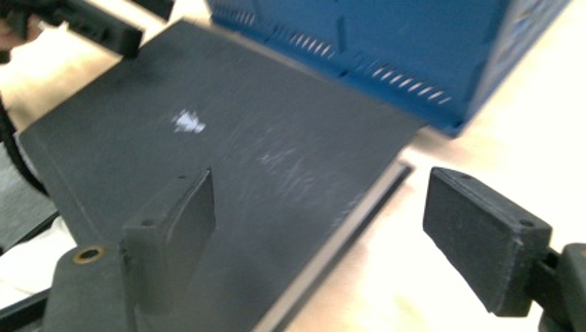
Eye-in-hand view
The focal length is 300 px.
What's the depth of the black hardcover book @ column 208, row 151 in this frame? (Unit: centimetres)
16

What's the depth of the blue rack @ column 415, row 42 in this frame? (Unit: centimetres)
15

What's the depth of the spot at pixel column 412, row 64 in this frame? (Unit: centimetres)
16

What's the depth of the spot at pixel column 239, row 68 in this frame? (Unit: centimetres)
19

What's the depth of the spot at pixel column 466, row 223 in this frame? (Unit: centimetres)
8

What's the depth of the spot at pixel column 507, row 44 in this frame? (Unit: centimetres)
14

